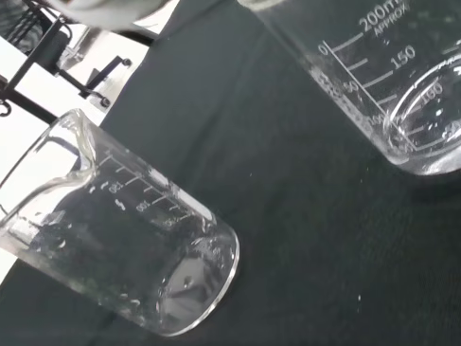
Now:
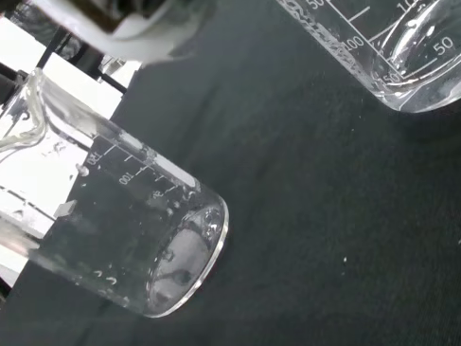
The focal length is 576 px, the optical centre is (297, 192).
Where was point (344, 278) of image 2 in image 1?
[359, 314]
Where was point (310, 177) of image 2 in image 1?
[321, 219]
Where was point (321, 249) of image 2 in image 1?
[336, 286]
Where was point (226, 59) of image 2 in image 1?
[224, 89]
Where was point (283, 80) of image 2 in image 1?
[288, 121]
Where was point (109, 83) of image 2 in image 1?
[66, 79]
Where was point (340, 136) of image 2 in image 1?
[349, 184]
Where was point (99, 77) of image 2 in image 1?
[57, 72]
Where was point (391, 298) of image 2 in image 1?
[404, 335]
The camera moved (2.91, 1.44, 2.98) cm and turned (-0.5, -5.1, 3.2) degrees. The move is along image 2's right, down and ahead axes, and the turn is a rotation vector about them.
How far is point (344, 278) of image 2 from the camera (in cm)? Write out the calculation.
Match in image 1: (359, 314)
Lens distortion: small
Without the rotation = (359, 314) rotated by (0.5, 5.1, -3.2) degrees = (418, 305)
Parallax in x = 418 - 344 = 74 px
Pixels from centre = 418 - 297 = 121 px
Depth = (focal length × move right - pixels from centre × move ahead) / parallax = (576 × 2.91 - 121 × 2.98) / 74 = (1676.16 - 360.58) / 74 = 1315.58 / 74 = 17.8 cm
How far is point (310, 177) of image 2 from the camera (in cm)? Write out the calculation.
Match in image 1: (321, 219)
Lens distortion: small
Without the rotation = (321, 219) rotated by (0.5, 5.1, -3.2) degrees = (374, 211)
Parallax in x = 374 - 310 = 64 px
Pixels from centre = 374 - 297 = 77 px
Depth = (focal length × move right - pixels from centre × move ahead) / parallax = (576 × 2.91 - 77 × 2.98) / 64 = (1676.16 - 229.46) / 64 = 1446.7 / 64 = 22.6 cm
